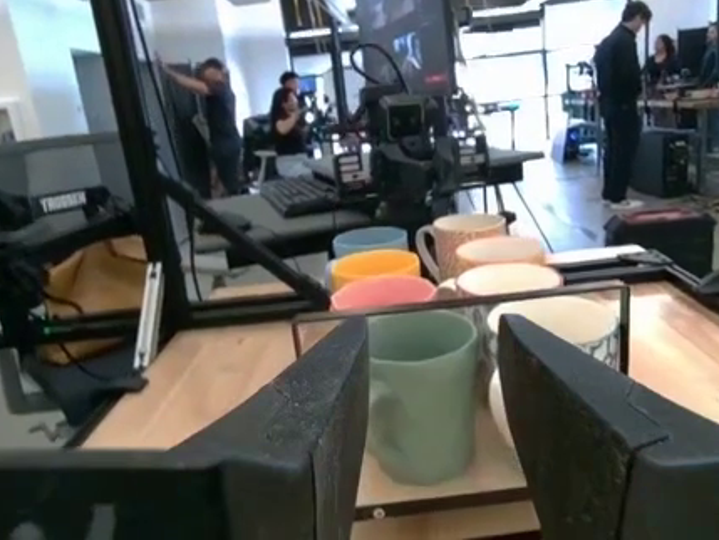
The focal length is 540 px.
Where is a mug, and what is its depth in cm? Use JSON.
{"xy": [423, 341], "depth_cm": 35.2}
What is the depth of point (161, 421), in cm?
54.4
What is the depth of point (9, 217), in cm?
77.1
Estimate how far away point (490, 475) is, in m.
0.370
